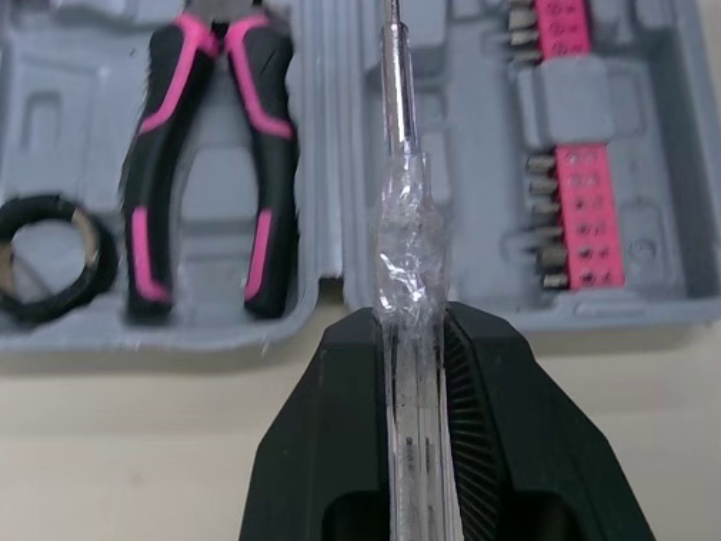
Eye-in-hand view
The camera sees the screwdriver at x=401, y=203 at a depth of ten centimetres.
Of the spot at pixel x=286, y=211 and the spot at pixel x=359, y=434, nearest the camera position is the spot at pixel x=359, y=434.
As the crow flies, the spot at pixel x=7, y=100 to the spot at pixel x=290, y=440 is nineteen centimetres.
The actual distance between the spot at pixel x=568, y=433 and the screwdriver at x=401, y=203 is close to five centimetres.
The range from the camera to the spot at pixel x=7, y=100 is twenty centimetres.
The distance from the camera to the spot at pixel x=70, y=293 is eighteen centimetres.
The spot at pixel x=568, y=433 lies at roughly six centimetres from the camera.
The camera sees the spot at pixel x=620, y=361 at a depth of eighteen centimetres.
